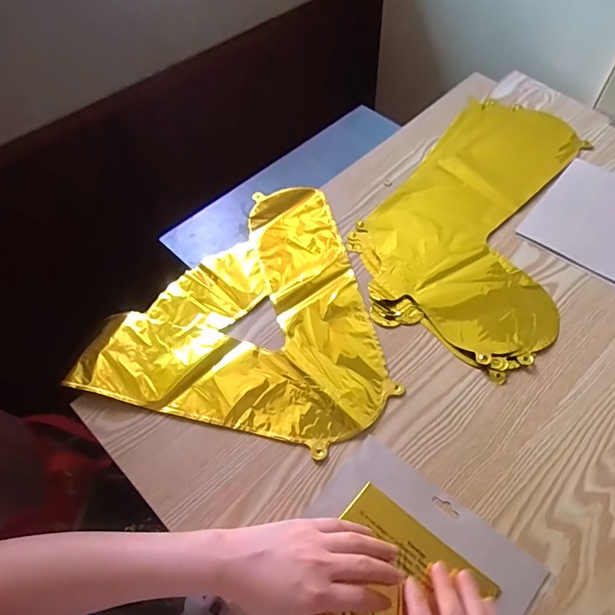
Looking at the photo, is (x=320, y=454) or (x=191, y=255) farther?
(x=191, y=255)

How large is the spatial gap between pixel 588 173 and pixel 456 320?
0.319 meters

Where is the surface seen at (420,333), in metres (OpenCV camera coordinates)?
(0.126, 0.034, 0.500)

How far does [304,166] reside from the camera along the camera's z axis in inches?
29.26

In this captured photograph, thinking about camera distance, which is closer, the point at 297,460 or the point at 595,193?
the point at 297,460

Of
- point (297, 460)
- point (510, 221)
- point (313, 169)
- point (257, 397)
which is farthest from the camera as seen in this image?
point (313, 169)

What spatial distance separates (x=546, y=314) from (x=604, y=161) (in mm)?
289

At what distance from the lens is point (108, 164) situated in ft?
3.202

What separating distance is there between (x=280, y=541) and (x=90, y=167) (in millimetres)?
865

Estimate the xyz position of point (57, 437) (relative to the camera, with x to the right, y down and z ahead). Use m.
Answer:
(-0.522, 0.278, 0.903)

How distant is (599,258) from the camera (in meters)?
0.557

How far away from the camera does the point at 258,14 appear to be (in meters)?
1.070

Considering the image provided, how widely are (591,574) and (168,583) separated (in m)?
0.353

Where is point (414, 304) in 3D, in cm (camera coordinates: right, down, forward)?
(12.4, 0.3, 51.9)

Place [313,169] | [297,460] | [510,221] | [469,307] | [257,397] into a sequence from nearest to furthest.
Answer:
1. [297,460]
2. [257,397]
3. [469,307]
4. [510,221]
5. [313,169]

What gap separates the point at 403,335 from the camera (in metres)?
0.499

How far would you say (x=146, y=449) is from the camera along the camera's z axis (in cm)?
43.1

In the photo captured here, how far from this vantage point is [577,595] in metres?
0.337

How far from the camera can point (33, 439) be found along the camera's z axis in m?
0.880

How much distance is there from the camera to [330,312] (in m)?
0.519

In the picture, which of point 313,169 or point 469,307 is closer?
point 469,307

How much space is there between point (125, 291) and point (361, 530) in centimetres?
96.1

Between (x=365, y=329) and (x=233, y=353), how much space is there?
150 millimetres
